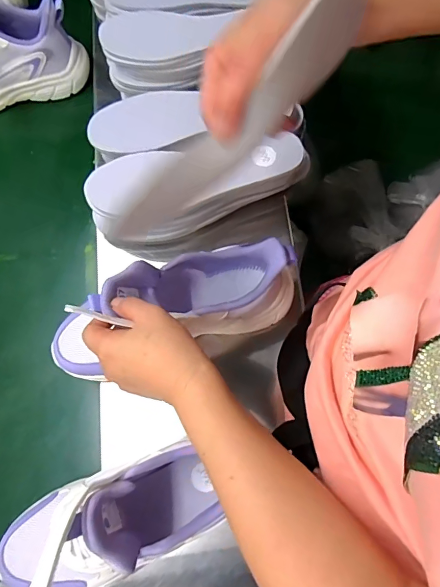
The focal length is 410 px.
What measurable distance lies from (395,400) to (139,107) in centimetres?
41.2

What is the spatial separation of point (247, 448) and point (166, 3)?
0.517 meters

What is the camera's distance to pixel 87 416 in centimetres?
46.0

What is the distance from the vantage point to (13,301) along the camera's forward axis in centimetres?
51.2

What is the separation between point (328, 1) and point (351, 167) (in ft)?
3.585

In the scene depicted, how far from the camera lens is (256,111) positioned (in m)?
0.267

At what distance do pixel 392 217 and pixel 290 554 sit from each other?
121.3 cm

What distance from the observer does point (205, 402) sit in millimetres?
267

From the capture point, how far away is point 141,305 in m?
0.314

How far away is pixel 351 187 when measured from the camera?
4.120 feet

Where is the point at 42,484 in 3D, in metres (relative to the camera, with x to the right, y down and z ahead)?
(-0.192, 0.206, 0.428)

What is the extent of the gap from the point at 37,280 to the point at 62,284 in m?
0.035

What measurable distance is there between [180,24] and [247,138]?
1.071 feet

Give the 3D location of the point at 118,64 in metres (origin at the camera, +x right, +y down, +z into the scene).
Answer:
(-0.123, -0.275, 0.495)

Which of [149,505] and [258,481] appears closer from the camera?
[258,481]

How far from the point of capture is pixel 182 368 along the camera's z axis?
10.99 inches

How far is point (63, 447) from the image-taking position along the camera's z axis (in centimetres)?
44.6

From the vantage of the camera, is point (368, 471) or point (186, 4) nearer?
point (368, 471)

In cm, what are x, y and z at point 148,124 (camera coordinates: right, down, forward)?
(-8.3, -19.3, 47.0)

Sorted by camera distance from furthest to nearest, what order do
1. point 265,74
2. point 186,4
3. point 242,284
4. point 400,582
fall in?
point 186,4 → point 242,284 → point 265,74 → point 400,582

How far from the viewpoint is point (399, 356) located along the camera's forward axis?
24.3cm

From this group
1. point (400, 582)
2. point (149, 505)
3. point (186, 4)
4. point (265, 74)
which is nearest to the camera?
point (400, 582)

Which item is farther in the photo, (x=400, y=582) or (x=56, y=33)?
(x=56, y=33)
